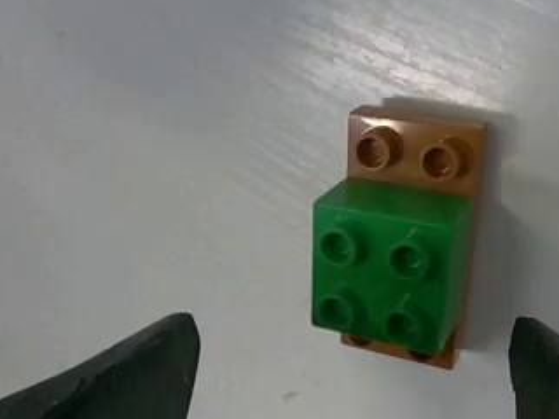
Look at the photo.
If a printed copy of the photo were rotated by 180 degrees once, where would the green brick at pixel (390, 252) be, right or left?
left
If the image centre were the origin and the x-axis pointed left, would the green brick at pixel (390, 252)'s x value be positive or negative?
negative
